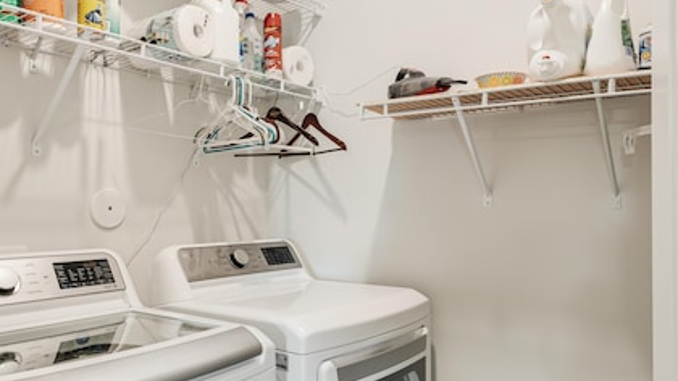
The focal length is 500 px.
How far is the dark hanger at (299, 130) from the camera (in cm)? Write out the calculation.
Endpoints: (267, 110), (319, 145)
Real span ~ 25.7 cm
Span in the image = sqrt((319 - 267)**2 + (145 - 110)**2) = 63 px
Depth = focal length * real span / span in the image = 500 * 25.7 / 63 = 204.0 cm
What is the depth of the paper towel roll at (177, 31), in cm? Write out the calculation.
Endpoints: (133, 25), (213, 48)
Real span ~ 25.3 cm
Span in the image = sqrt((213 - 133)**2 + (48 - 25)**2) = 83 px
Depth = focal length * real span / span in the image = 500 * 25.3 / 83 = 152.4 cm
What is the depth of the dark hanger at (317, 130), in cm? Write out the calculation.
Endpoints: (285, 145), (347, 145)
Real span ~ 25.6 cm
Span in the image = 347 - 285 = 62 px
Depth = focal length * real span / span in the image = 500 * 25.6 / 62 = 206.5 cm
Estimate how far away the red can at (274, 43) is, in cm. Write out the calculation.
Endpoints: (273, 12), (274, 75)
Real span ~ 24.6 cm
Span in the image = sqrt((274 - 273)**2 + (75 - 12)**2) = 63 px
Depth = focal length * real span / span in the image = 500 * 24.6 / 63 = 195.2 cm
